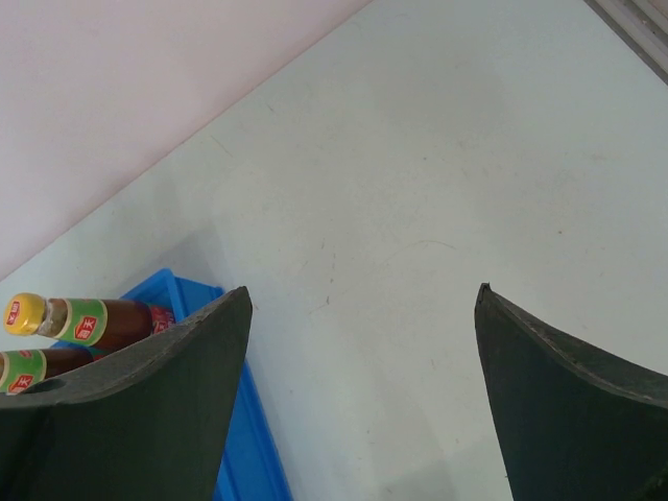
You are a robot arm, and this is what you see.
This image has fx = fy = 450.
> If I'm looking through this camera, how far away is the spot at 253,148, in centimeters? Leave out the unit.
56.7
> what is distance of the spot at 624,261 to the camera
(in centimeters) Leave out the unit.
35.0
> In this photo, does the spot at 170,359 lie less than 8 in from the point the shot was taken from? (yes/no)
yes
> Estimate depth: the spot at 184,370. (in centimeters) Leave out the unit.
9.6
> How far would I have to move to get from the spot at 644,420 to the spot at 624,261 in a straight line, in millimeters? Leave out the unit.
352
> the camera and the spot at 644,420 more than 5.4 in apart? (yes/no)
no
